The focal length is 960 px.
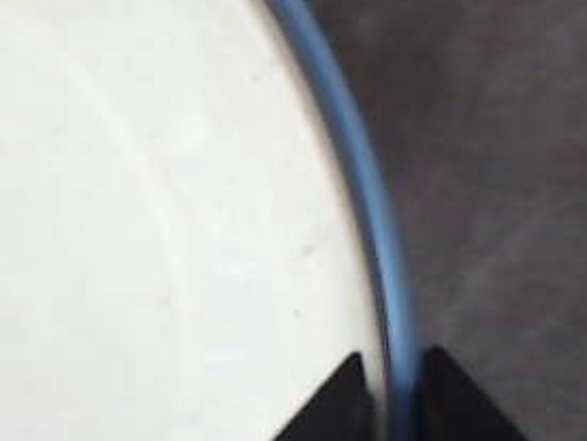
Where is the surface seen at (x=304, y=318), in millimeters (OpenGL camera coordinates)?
(2, -14, -143)

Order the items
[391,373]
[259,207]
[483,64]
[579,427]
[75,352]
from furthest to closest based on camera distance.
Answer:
[483,64], [579,427], [75,352], [259,207], [391,373]

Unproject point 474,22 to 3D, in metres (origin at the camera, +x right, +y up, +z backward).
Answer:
(0.049, 0.054, -0.257)

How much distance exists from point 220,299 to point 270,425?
0.80 inches

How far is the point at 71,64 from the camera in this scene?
15.3cm

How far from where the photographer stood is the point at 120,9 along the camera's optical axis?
0.15m

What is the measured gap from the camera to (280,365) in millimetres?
146

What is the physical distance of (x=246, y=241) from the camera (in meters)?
0.15

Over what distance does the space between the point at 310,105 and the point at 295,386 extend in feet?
0.14

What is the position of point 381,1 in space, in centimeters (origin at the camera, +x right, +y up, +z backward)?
(2.5, 6.4, -27.3)

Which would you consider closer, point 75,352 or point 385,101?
point 75,352

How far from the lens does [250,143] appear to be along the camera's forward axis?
142 mm

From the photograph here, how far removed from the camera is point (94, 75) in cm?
15.2

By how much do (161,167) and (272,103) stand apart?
0.02 m

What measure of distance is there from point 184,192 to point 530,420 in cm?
12.2

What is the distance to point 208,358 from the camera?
6.06 inches

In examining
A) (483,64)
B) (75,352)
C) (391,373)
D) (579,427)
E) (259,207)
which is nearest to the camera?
(391,373)

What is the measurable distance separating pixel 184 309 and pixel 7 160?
0.127ft

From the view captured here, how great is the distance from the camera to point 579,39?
24.2cm

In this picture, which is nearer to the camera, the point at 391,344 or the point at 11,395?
the point at 391,344

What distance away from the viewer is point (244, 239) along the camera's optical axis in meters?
0.15

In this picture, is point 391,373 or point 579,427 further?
point 579,427
